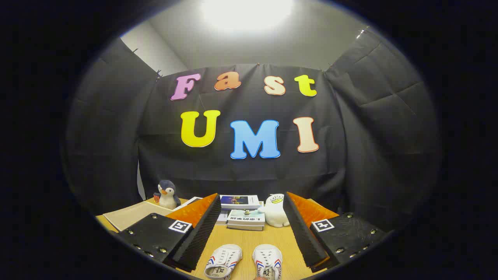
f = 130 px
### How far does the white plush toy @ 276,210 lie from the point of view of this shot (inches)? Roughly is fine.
Looks like 20 in.

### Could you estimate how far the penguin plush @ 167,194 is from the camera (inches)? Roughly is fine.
The penguin plush @ 167,194 sits about 21 in away.

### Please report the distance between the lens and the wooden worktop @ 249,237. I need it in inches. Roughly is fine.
That's 16 in.

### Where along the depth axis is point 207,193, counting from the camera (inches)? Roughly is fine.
35 in.

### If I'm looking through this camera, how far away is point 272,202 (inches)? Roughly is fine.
About 21 in.

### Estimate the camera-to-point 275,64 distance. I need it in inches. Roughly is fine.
43 in.

